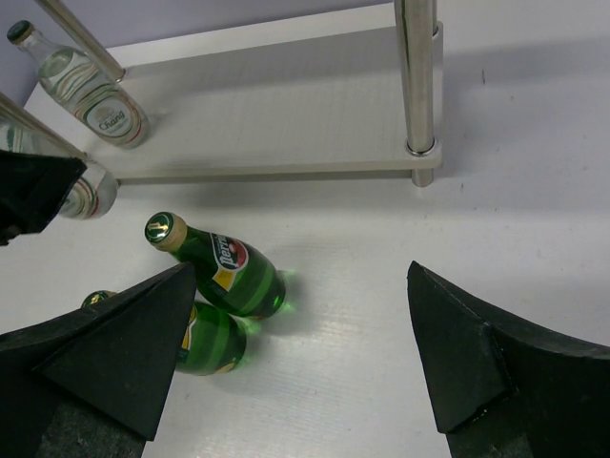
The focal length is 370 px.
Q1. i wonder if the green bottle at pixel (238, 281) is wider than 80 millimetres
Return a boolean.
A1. false

